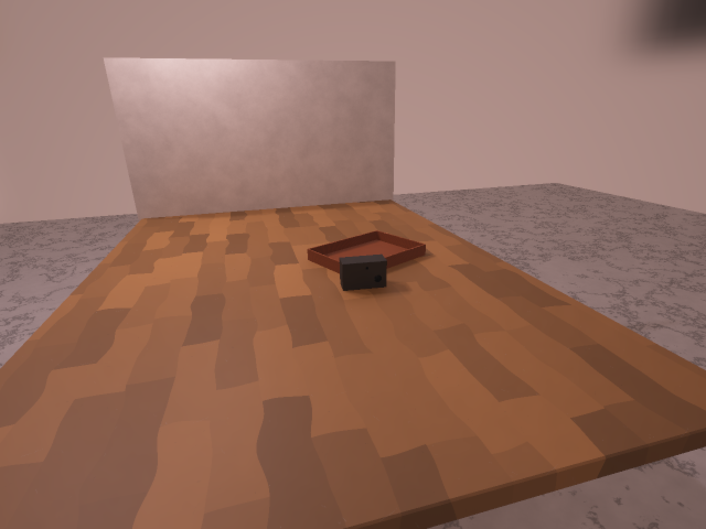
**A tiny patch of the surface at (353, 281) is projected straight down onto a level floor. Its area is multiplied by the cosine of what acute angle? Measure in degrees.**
Around 90°.

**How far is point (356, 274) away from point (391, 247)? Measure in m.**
Around 0.278 m.

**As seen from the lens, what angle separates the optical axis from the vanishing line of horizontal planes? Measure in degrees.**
Around 21°.

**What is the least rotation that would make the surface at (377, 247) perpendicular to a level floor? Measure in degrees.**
Around 90°.

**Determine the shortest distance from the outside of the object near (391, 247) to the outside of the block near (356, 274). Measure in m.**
Around 0.010 m.

